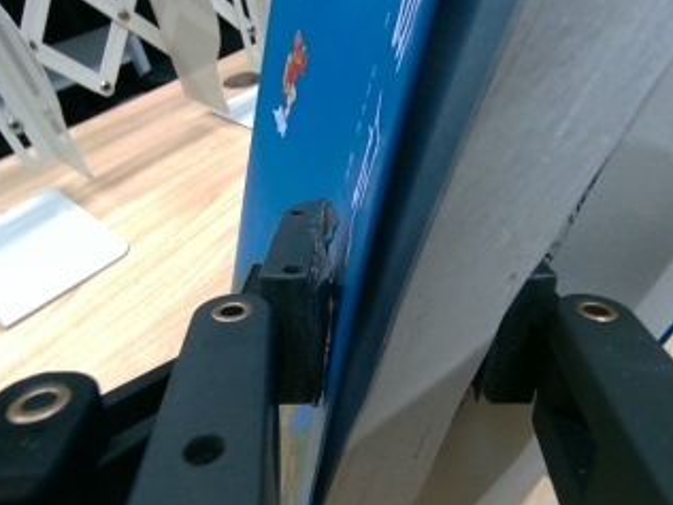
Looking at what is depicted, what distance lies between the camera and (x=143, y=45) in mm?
2067

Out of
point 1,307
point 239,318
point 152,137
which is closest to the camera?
point 239,318

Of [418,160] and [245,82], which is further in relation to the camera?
[245,82]

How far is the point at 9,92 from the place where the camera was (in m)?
0.340

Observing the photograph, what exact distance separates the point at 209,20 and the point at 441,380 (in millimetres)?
383

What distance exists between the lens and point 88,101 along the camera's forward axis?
213.1cm

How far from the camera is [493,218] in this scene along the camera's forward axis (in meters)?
0.062

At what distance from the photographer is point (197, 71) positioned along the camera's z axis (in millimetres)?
419

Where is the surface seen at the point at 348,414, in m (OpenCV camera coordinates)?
(0.002, 0.028, 0.079)

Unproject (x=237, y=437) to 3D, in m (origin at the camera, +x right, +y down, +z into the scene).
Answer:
(-0.011, 0.021, 0.053)

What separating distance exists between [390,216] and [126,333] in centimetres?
23.8

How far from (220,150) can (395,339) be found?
0.367m

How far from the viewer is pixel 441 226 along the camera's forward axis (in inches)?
2.40

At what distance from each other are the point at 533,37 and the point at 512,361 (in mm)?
54

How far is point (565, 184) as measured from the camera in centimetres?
6.0

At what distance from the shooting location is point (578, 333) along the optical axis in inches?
2.71

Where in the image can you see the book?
(418, 156)

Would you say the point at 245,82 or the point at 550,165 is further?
the point at 245,82
